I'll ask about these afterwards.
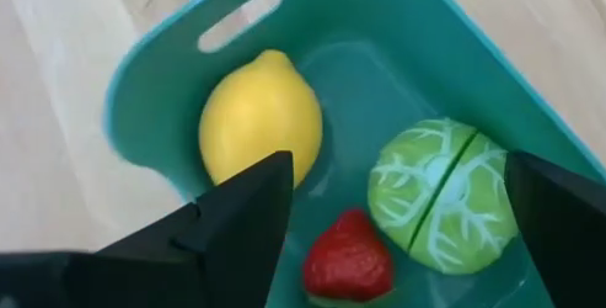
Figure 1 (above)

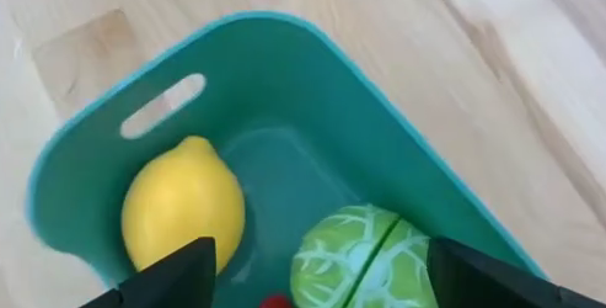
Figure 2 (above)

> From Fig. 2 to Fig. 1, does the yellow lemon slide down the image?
No
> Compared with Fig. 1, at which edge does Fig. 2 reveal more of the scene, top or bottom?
Top
